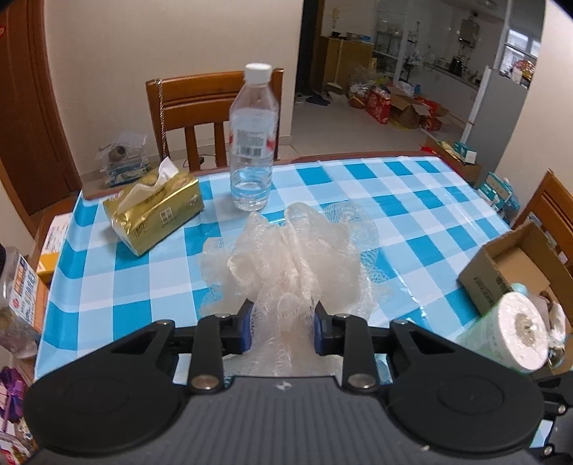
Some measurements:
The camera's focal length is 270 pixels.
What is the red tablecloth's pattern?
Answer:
The tablecloth is not red; it is blue and white checked.
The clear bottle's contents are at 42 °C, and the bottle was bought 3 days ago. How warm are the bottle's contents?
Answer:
42 °C
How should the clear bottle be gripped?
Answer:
Gently around its body, kept upright
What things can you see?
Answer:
A clear plastic bottle with a white cap, a gold tissue pack, a crumpled translucent white plastic item, a checked tablecloth, wooden chairs, a white paper roll and cardboard boxes.
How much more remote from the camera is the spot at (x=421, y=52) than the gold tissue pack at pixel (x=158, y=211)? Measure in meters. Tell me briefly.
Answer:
The gap is 2.82 metres.
